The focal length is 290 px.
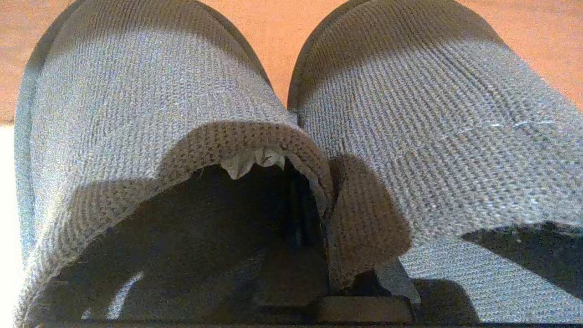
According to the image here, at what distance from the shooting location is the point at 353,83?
0.107 meters
